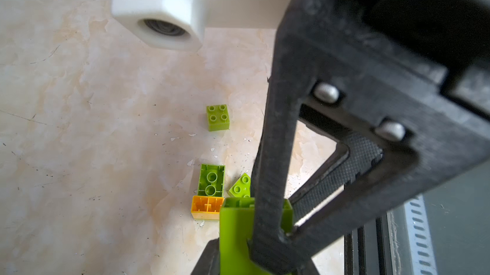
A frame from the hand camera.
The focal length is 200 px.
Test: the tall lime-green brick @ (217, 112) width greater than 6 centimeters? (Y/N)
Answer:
N.
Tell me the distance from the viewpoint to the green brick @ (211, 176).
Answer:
In camera coordinates, the green brick @ (211, 176) has a depth of 25.9 centimeters.
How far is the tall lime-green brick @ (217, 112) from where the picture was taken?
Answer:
The distance from the camera to the tall lime-green brick @ (217, 112) is 29.5 centimeters.
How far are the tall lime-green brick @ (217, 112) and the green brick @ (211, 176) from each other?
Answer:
The 3D distance between the tall lime-green brick @ (217, 112) and the green brick @ (211, 176) comes to 9.2 centimeters.
